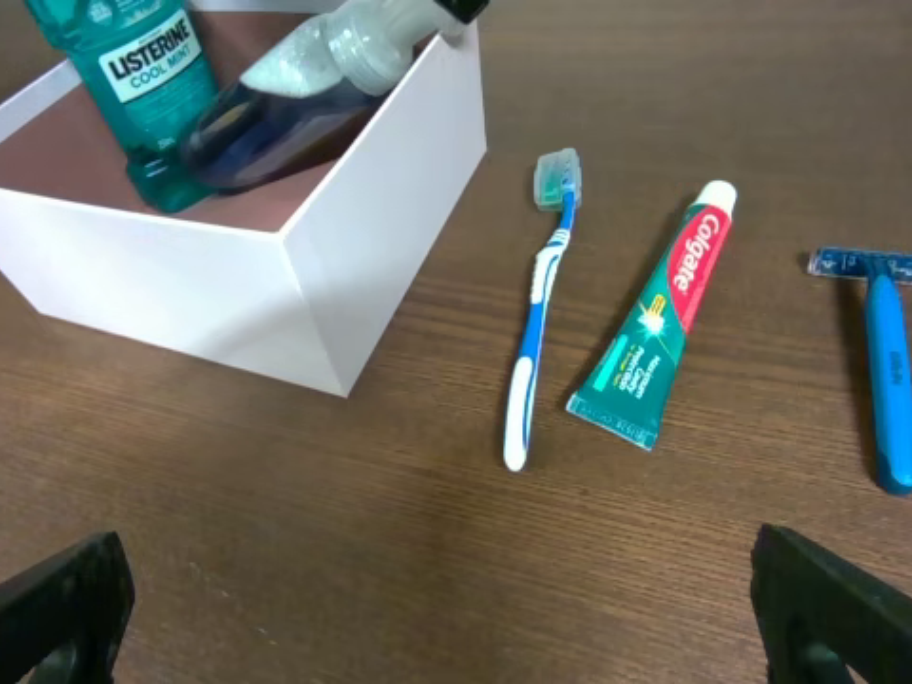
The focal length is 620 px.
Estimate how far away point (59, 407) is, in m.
0.29
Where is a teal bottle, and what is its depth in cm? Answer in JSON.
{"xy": [130, 40], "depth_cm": 30.9}
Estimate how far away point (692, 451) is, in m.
0.23
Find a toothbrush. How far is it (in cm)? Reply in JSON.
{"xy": [559, 173], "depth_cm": 32.5}
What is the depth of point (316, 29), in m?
0.29
